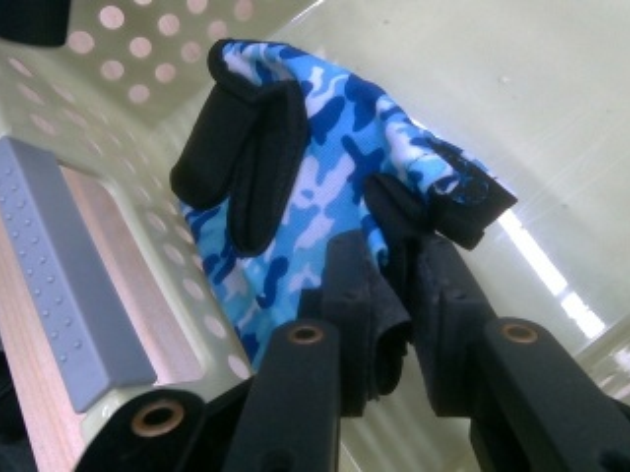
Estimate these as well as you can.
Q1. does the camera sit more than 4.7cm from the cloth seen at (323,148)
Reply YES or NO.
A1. YES

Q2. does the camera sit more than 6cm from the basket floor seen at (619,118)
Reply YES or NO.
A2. YES

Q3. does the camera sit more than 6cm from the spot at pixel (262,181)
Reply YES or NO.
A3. YES

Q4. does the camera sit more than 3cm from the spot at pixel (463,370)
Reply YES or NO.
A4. YES

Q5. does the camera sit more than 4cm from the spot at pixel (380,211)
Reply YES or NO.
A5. YES

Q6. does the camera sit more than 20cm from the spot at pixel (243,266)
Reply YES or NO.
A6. NO

